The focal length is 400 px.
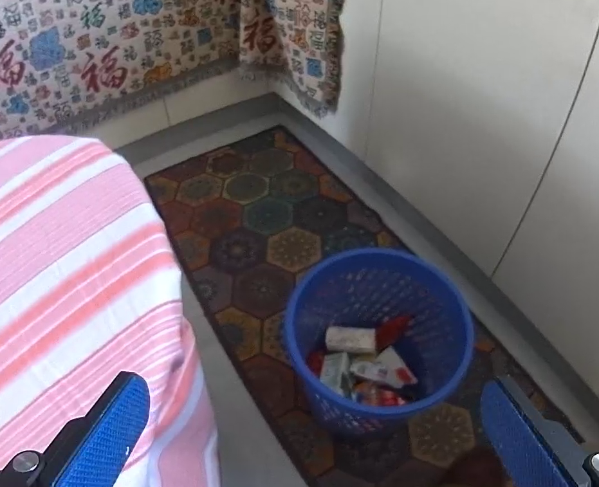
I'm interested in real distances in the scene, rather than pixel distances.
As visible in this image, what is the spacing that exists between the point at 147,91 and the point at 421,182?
2.402 ft

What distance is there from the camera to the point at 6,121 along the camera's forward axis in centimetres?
75.4

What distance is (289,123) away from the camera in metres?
1.252

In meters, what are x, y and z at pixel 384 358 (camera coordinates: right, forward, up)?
(0.161, 0.721, -0.218)

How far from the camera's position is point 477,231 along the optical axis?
733mm

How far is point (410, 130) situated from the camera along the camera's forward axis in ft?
2.563

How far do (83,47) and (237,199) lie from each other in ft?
1.864

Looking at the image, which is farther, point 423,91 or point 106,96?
point 106,96

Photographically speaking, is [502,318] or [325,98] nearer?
[502,318]

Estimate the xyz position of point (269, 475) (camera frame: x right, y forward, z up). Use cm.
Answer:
(-5.6, 62.1, -41.3)

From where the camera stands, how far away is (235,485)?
0.609 meters

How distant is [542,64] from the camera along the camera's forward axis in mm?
450

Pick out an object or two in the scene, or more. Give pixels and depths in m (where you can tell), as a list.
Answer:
- blue mesh basket [380, 282]
- rug [264, 218]: 0.988 m

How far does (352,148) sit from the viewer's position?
1009 mm

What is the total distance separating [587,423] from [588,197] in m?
0.460

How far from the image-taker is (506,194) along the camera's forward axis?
0.625 m

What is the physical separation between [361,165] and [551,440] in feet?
3.391

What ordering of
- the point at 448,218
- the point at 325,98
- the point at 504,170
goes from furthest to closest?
the point at 325,98
the point at 448,218
the point at 504,170
